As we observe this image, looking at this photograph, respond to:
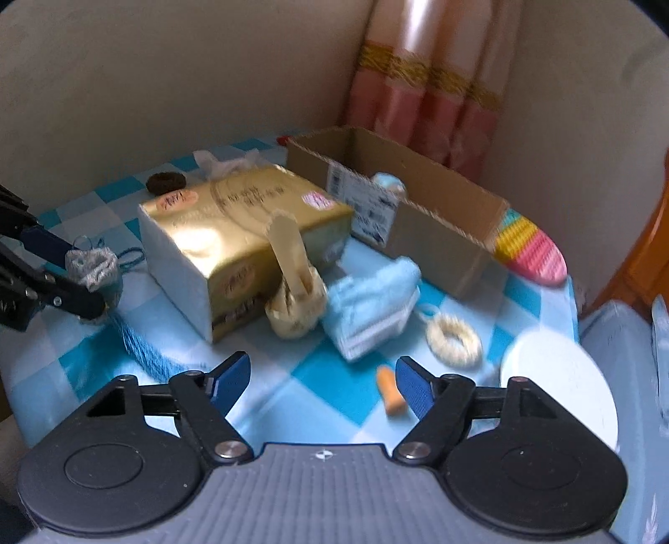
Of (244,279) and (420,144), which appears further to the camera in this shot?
(420,144)

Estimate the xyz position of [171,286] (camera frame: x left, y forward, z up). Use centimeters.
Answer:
(10.1, 18.8, 0.0)

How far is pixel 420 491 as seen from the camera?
0.044m

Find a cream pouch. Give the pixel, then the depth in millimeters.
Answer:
[294, 301], 183 millimeters

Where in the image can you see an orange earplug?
[391, 391]

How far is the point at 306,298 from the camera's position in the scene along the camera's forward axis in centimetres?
18.5

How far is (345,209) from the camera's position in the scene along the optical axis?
223mm

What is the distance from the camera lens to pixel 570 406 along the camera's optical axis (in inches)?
4.58

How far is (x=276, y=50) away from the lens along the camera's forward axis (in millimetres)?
385

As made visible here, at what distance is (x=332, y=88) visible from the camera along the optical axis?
55.6cm

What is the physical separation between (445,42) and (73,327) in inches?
27.35

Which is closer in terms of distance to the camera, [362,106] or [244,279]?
[244,279]

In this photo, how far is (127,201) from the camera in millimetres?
281

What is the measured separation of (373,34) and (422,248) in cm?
53.6

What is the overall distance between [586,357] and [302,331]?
0.192 meters

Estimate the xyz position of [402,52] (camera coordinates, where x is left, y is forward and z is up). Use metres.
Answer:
(-0.136, 0.416, 0.407)

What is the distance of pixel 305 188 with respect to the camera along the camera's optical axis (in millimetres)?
232

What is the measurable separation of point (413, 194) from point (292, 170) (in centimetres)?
16.1

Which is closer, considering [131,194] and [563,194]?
[131,194]
